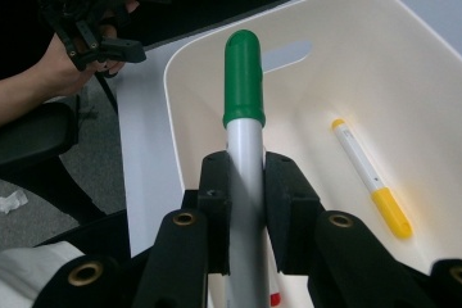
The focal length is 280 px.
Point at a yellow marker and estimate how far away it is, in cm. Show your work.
Location: (365, 175)
Opposite edges: (336, 120), (407, 238)
Size in pixels = sqrt((407 - 336)^2 + (238 - 120)^2) = 138 px
Real size: about 13.3 cm
Distance = focal length * real size / size in pixels = 280 * 13.3 / 138 = 27.0 cm
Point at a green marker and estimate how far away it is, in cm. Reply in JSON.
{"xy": [241, 77], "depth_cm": 12.4}
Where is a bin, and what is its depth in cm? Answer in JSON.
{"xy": [453, 108], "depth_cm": 18.1}
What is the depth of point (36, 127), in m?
0.380
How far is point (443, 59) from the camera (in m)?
0.176
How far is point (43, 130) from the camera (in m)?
0.377
